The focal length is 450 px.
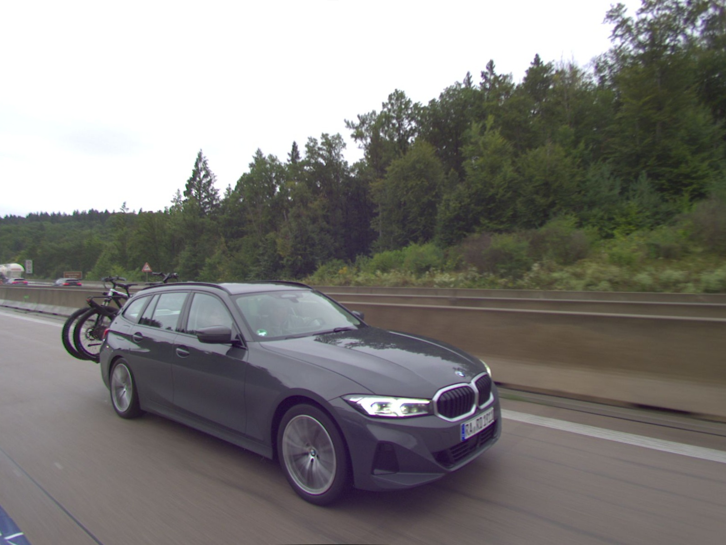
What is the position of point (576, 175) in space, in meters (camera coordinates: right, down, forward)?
(20.81, -9.26, 46.03)

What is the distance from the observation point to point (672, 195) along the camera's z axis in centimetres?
4367

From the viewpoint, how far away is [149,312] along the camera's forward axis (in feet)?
20.3

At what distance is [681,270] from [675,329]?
22225 mm

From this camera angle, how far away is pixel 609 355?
5.49 meters

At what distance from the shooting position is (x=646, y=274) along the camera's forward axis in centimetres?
2457

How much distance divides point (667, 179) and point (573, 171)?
26.3 feet

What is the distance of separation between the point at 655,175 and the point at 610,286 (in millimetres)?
27132

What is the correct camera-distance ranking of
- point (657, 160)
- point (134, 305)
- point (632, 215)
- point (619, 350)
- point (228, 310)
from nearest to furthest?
point (619, 350) → point (228, 310) → point (134, 305) → point (632, 215) → point (657, 160)

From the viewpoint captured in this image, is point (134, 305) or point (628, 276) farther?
point (628, 276)

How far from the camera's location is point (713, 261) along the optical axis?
2443cm

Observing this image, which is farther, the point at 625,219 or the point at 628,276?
the point at 625,219

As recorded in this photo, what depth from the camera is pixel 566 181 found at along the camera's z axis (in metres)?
42.7

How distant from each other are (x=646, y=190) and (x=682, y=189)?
46.7 feet

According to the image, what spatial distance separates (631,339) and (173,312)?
5913 millimetres

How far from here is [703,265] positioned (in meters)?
24.3

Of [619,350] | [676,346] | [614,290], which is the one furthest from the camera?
[614,290]

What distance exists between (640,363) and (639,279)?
22.6 meters

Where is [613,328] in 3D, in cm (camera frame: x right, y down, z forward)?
(289, 63, 547)

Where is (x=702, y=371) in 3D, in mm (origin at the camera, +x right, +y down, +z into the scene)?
(3516, 1005, 4967)

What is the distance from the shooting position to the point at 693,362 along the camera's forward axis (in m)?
5.05

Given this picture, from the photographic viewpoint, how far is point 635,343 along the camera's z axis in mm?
5338

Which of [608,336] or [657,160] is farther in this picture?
[657,160]
